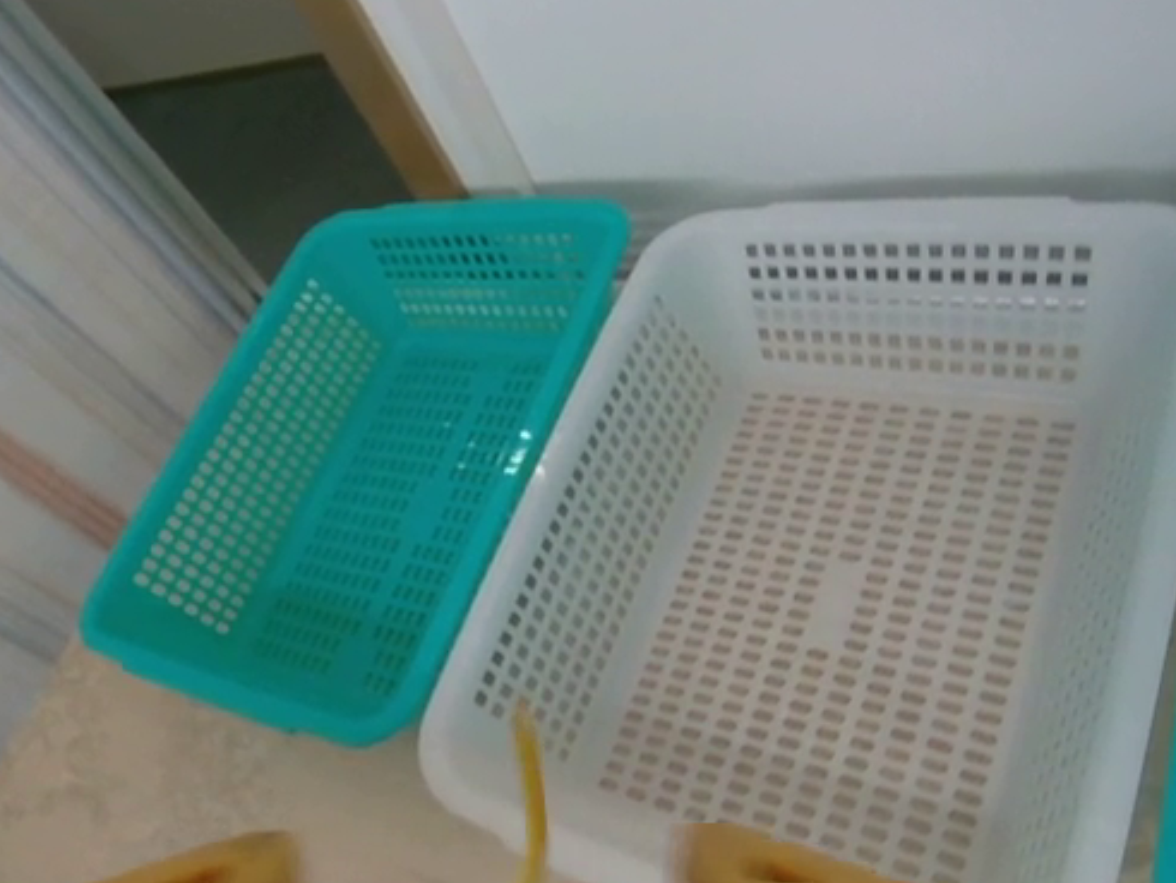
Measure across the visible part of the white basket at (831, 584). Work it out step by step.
Real span ≈ 26.5 cm
Edges: (528, 487), (1172, 607)
Apparent span = √((1172 − 528)² + (607 − 487)²) = 655 px
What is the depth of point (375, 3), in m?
0.628
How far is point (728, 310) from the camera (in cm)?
54.5
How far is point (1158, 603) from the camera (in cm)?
32.5
